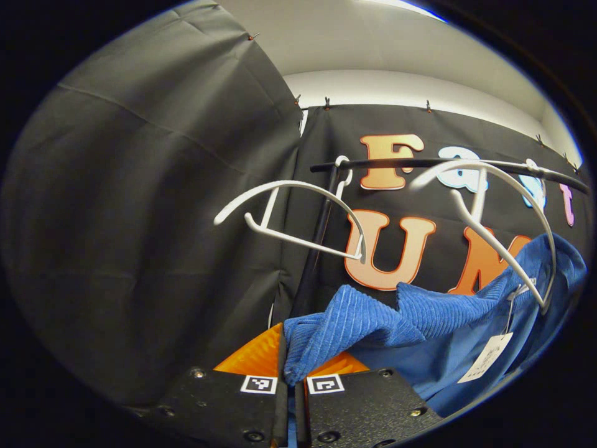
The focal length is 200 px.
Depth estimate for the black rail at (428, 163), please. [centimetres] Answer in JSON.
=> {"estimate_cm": 23.3}
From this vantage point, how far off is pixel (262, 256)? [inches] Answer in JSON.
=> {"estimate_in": 30.2}
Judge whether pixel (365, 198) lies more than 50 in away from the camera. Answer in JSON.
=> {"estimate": false}
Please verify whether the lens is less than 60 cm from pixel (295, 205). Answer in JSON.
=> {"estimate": false}
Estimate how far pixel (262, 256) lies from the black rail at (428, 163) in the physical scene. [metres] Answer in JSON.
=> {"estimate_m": 0.675}
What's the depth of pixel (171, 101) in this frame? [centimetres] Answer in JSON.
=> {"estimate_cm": 30.3}
